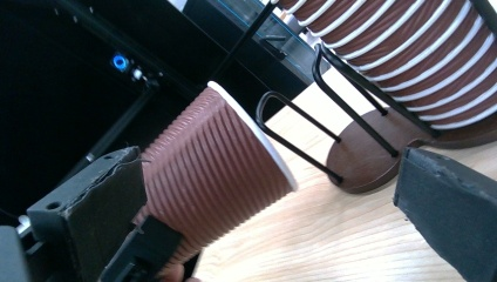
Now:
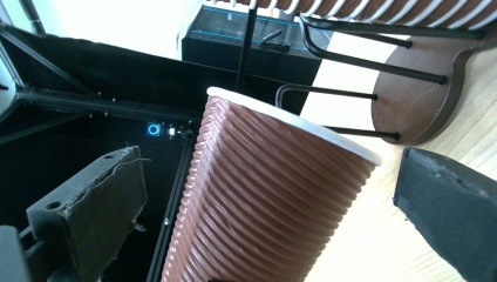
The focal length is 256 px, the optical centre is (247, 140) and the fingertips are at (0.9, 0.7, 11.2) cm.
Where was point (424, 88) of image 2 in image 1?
[379, 153]
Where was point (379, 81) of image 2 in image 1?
[348, 128]
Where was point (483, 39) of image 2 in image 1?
[436, 138]
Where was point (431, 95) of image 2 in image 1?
[381, 161]
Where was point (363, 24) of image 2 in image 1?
[364, 79]
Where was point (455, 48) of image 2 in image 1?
[414, 135]
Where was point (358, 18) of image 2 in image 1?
[363, 72]
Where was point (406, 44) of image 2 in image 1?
[382, 110]
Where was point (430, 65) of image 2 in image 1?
[392, 137]
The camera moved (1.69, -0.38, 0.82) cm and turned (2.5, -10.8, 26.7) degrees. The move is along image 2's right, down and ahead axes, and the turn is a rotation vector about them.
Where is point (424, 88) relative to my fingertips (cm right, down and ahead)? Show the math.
Match in image 1: (379, 153)
Lens distortion: small, but the parallax is too slight for a reliable depth
Estimated depth ≈ 22.2 cm
Right of the camera ≈ 15.6 cm
Down from the camera ≈ -4.6 cm
Offset = (right, down, depth) − fingertips = (15.6, -4.6, 22.2) − (0.9, 0.7, 11.2) = (14.7, -5.3, 11.0) cm
Would closing now pinch that exact spot? no
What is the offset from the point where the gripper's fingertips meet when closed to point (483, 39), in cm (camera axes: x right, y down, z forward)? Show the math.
Match in image 1: (436, 138)
Lens distortion: small, but the parallax is too slight for a reliable depth
Estimated depth ≈ 17.6 cm
Right of the camera ≈ 16.4 cm
Down from the camera ≈ -7.0 cm
Offset = (right, down, depth) − fingertips = (16.4, -7.0, 17.6) − (0.9, 0.7, 11.2) = (15.5, -7.7, 6.4) cm
Would closing now pinch that exact spot? no
